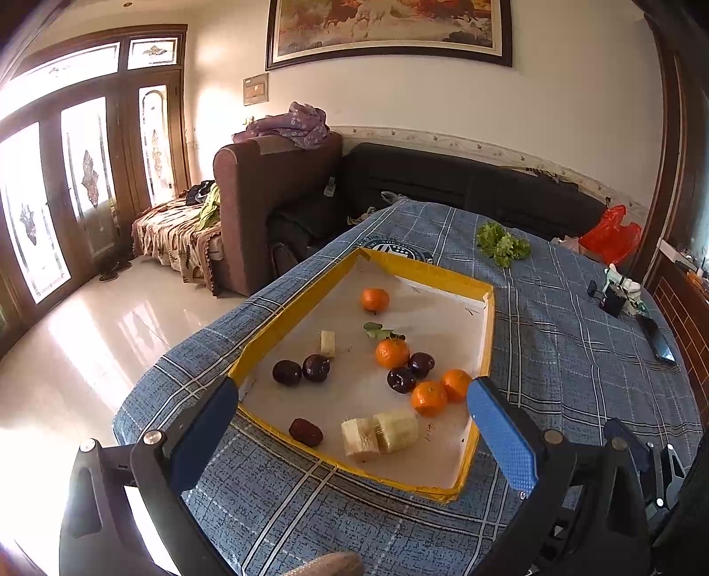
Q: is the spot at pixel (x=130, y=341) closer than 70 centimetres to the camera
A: No
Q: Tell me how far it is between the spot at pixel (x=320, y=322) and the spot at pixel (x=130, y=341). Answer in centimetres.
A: Roughly 163.7 centimetres.
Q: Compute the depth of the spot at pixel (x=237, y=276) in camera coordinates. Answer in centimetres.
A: I'd estimate 151.7 centimetres.
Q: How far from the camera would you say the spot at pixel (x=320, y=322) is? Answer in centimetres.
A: About 34.9 centimetres.
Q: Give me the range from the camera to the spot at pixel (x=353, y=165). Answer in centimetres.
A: Roughly 163.6 centimetres.
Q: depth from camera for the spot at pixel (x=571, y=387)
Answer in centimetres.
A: Around 26.3 centimetres.
